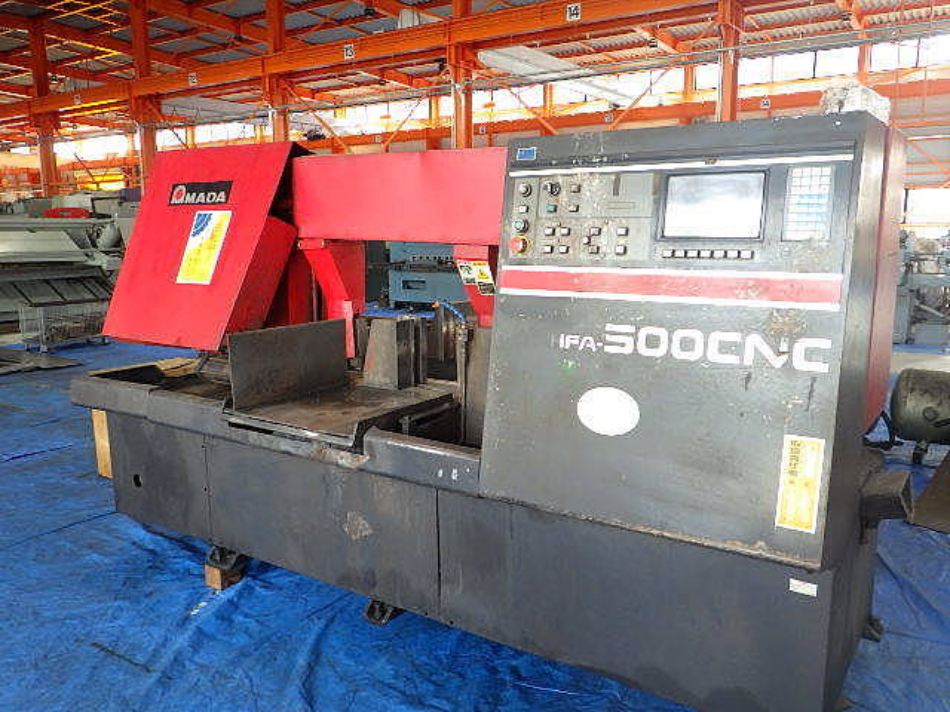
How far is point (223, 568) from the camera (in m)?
2.844
